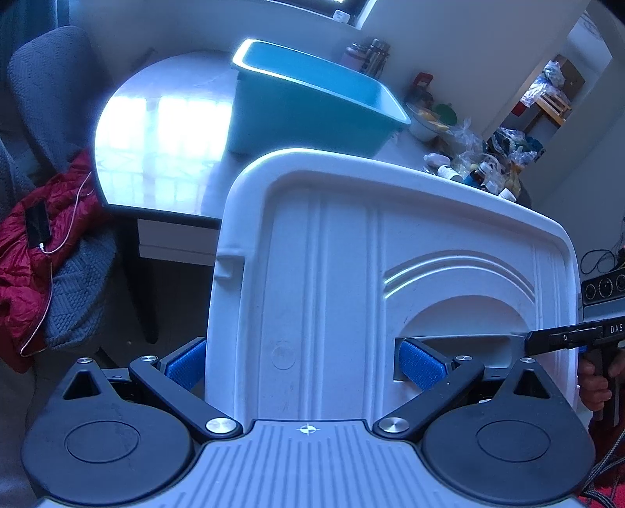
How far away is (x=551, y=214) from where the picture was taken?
5.290 ft

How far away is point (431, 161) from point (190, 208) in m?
0.696

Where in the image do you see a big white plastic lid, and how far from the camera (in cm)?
(352, 281), 13.9 cm

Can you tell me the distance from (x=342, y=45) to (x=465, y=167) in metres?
0.638

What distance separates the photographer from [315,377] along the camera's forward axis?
0.425ft

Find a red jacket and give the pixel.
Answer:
(30, 268)

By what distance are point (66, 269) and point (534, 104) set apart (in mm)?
4492

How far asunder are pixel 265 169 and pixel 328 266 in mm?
54

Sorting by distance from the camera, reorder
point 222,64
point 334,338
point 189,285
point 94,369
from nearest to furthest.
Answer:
1. point 94,369
2. point 334,338
3. point 222,64
4. point 189,285

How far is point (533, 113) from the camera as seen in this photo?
8.615ft

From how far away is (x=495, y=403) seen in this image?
6.3cm

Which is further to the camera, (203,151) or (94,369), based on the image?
(203,151)

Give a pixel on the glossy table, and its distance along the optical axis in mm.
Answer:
(164, 129), 472 mm

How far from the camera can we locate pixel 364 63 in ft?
2.776

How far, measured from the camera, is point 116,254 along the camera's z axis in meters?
0.609

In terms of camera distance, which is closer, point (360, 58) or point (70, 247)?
point (70, 247)

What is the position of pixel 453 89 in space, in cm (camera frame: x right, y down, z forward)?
(61.1, -78.9, 99.9)

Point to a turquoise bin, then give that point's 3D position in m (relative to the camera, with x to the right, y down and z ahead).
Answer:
(313, 105), at (0.000, -0.266, 0.423)

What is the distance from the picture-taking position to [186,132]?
0.487m

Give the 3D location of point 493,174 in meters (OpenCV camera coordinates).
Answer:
(0.587, -0.312, 0.789)

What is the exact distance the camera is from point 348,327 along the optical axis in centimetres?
13.6

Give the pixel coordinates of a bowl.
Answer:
[423, 129]
